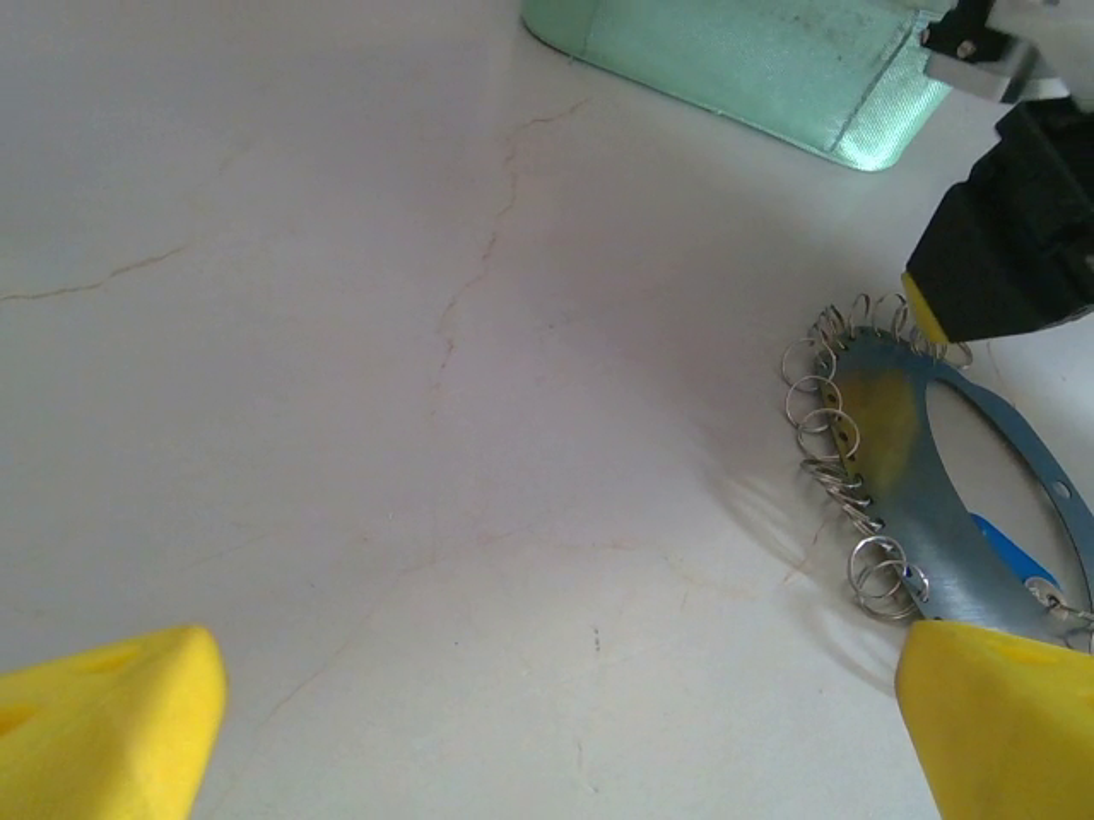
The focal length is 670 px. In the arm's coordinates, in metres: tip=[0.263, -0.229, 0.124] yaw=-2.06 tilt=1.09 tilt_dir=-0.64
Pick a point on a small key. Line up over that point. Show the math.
Small key: pixel (1009, 549)
Spot straight below the gripper: (454, 767)
Error right in the image: about 0.210 m
Error up in the image: about 0.079 m
Image right, in the arm's axes = (cos(yaw), sin(yaw)) = (cos(-2.06), sin(-2.06)) = (-0.470, -0.883)
Image up, in the arm's axes = (-sin(yaw), cos(yaw)) = (0.883, -0.470)
Move = error right * image right + error up * image up = 0.210 * (-0.470, -0.883) + 0.079 * (0.883, -0.470) = (-0.029, -0.223) m
New position = tip + move = (0.263, -0.229) + (-0.029, -0.223) = (0.234, -0.452) m
Distance to move = sqrt((-0.029)^2 + (-0.223)^2) = 0.225 m
Lined up to begin with (within 0.02 m)? 0.225 >= 0.02, so no
